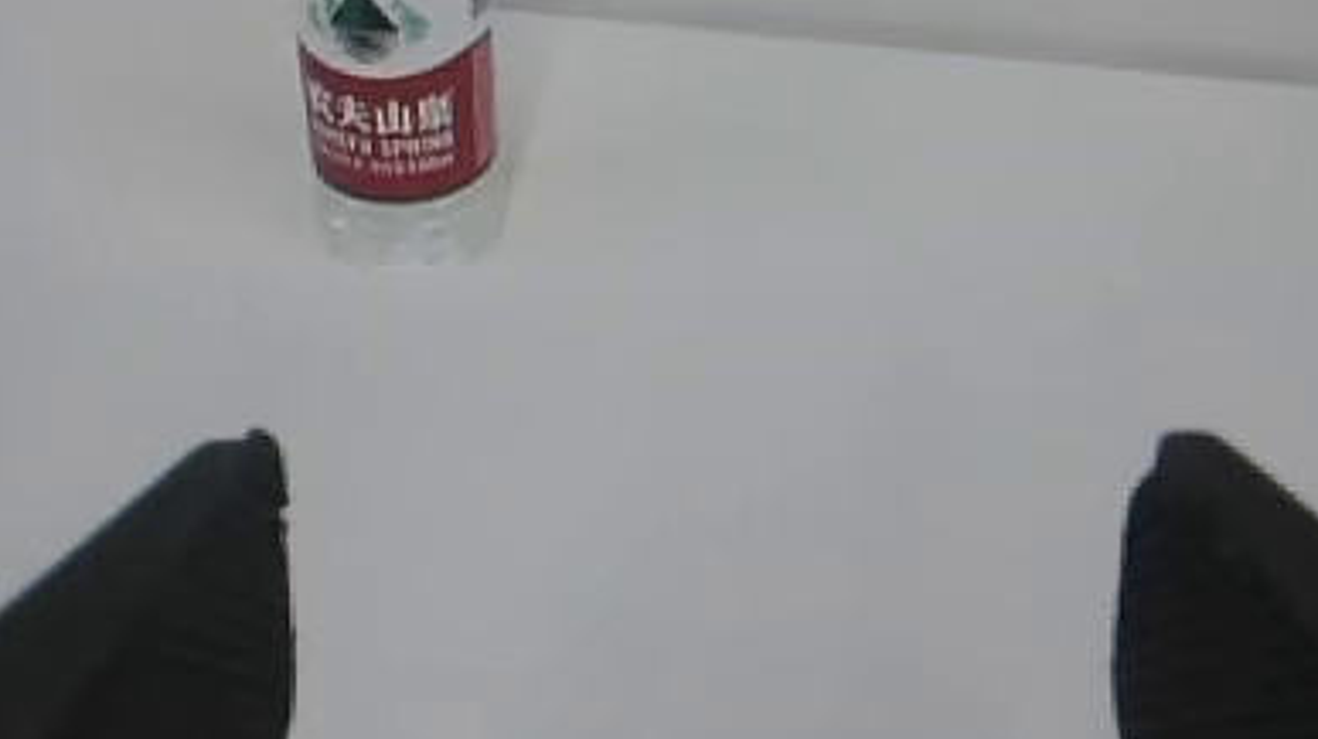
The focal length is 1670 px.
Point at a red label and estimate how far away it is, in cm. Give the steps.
Location: (413, 134)
Endpoints: (311, 125), (494, 115)
Size in pixels = √((494 - 311)² + (125 - 115)²) = 183 px
Actual size ≈ 5.9 cm
Depth = focal length · actual size / size in pixels = 1670 · 5.9 / 183 = 53.8 cm
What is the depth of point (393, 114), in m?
0.53
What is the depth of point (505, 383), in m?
0.54
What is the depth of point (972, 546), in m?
0.49
